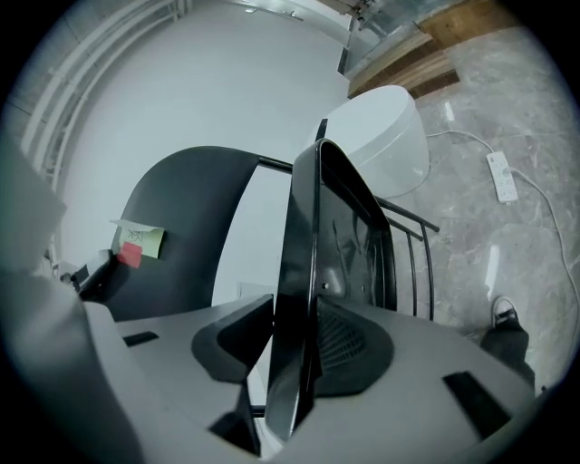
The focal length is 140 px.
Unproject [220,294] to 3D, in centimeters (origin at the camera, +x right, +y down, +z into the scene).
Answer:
(-50.0, 46.4, 86.5)

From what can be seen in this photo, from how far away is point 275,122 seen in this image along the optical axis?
0.87 m

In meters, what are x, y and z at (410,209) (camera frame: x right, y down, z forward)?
(0.662, -0.106, 0.614)

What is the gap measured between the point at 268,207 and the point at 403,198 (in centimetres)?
85.8

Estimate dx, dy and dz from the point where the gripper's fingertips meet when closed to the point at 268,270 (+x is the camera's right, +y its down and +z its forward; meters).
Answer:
(-0.155, 0.250, 0.866)

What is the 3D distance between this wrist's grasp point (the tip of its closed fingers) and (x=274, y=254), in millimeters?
884

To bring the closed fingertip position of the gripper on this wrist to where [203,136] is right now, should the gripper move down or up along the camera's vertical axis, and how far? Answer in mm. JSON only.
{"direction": "up", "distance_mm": 668}

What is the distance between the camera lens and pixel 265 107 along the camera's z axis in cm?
83.0

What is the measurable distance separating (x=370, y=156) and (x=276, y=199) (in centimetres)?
63.7

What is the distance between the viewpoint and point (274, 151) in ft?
2.93

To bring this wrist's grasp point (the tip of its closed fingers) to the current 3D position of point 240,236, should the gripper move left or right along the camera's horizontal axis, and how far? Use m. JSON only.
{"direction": "left", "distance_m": 0.327}

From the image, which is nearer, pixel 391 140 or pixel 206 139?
pixel 391 140

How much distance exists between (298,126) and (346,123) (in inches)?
21.52

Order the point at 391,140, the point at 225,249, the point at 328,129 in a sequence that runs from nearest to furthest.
the point at 391,140 < the point at 328,129 < the point at 225,249

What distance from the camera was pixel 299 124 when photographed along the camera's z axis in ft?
3.06

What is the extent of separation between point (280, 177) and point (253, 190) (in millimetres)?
215

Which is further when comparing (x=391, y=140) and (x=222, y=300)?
(x=222, y=300)

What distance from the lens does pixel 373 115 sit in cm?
39.4

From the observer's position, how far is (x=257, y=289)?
64.7 cm

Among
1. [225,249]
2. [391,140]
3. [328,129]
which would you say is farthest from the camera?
[225,249]

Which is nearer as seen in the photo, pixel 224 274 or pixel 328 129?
pixel 328 129

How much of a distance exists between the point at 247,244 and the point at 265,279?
11.64 inches

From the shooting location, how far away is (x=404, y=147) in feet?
1.27

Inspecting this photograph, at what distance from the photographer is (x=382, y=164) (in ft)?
1.58

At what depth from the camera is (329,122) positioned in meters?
0.65

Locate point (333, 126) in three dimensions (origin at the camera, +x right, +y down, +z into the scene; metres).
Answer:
(0.224, -0.546, 0.616)

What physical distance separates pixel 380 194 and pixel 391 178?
0.19 meters
